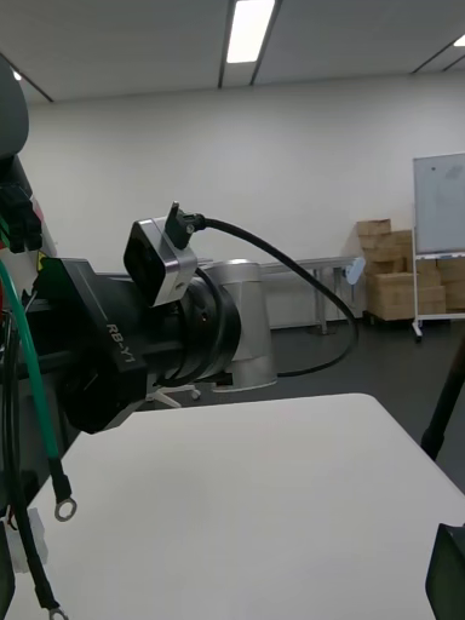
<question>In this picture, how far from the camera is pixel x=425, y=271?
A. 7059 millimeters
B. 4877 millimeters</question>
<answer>B</answer>
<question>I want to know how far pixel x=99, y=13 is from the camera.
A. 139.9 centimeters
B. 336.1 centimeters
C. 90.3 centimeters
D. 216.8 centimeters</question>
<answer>B</answer>
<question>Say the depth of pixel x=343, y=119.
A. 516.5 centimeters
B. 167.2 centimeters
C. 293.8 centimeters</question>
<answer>A</answer>
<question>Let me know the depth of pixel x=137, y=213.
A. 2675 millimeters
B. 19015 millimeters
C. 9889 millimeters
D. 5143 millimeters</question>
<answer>D</answer>
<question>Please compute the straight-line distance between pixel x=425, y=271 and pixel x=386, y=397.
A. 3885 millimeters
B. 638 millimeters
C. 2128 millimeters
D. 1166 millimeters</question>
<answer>C</answer>
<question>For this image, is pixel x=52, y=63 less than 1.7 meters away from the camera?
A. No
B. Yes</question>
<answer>A</answer>
